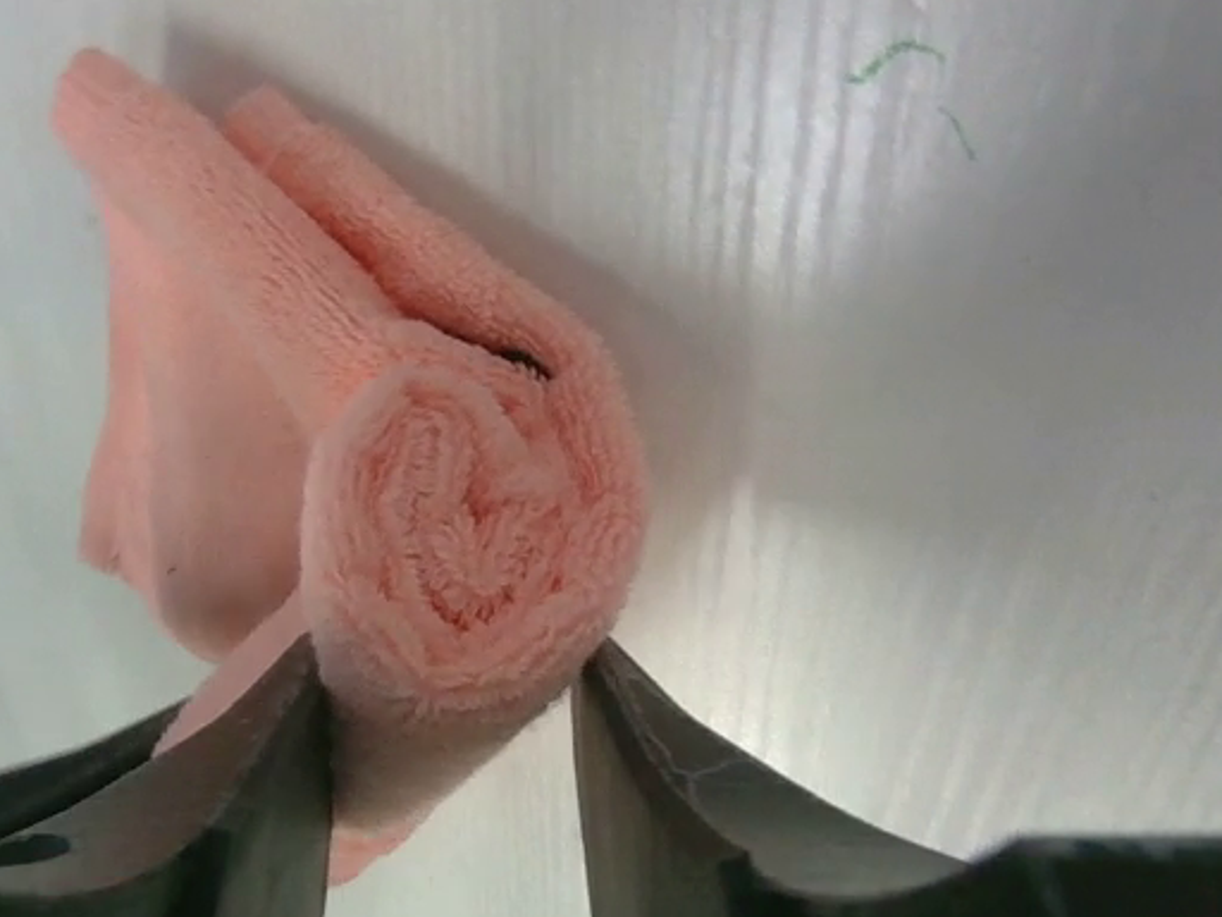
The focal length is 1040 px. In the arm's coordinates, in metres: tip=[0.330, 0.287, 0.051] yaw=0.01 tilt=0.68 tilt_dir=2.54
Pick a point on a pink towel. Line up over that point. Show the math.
Pink towel: at (371, 478)
Spot straight below the gripper: (456, 652)
Gap right in the image ≈ -0.010 m
Gap up in the image ≈ 0.027 m
Image right, in the arm's axes = (cos(yaw), sin(yaw)) = (cos(0.01), sin(0.01)) = (1.000, 0.010)
Image up, in the arm's axes = (-sin(yaw), cos(yaw)) = (-0.010, 1.000)
Move = gap right × image right + gap up × image up = -0.010 × (1.000, 0.010) + 0.027 × (-0.010, 1.000) = (-0.010, 0.027) m
Goal = tip + move = (0.330, 0.287) + (-0.010, 0.027) = (0.320, 0.314) m
Length of the move = √((-0.010)² + 0.027²) = 0.029 m
Lined up before moving (within 0.02 m)? 0.029 ≥ 0.02, so no
